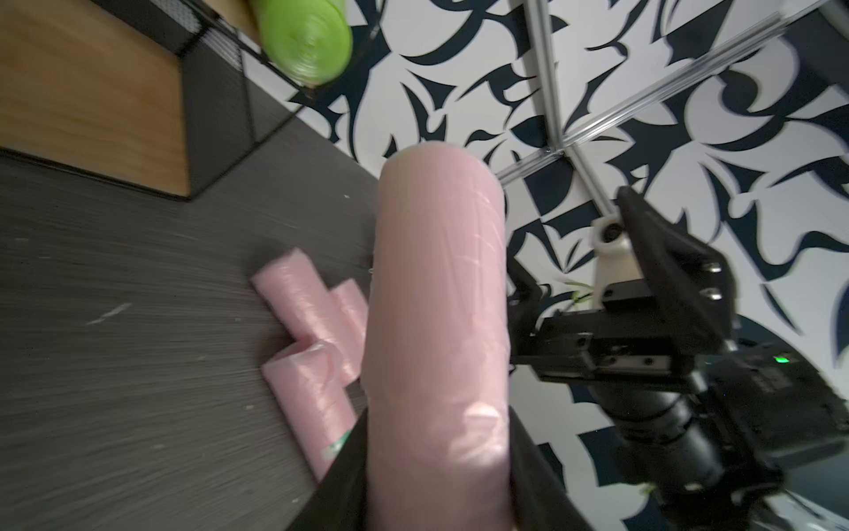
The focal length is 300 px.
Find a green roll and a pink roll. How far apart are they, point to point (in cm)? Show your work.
Green roll: at (305, 32), depth ≈ 16.4 cm
Pink roll: at (437, 341), depth ≈ 7.1 cm
Gap in the image plane ≈ 15.3 cm
Depth gap = 16.4 - 7.1 = 9.3 cm
Total distance = sqrt(gap in the image plane^2 + depth gap^2) = sqrt(15.3^2 + 9.3^2) = 17.9 cm
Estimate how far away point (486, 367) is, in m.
0.073
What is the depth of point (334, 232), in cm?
45.2
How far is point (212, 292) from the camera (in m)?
0.256
